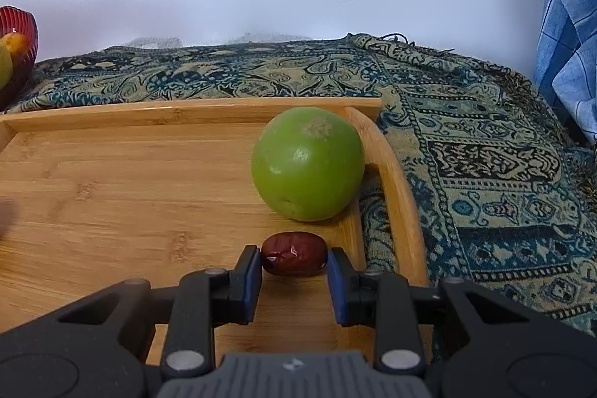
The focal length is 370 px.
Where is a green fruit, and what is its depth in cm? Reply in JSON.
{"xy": [308, 163], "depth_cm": 17.1}
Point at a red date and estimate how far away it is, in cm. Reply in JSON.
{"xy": [294, 254], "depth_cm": 14.2}
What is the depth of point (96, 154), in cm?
25.3
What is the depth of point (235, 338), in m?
0.149
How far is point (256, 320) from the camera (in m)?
0.155
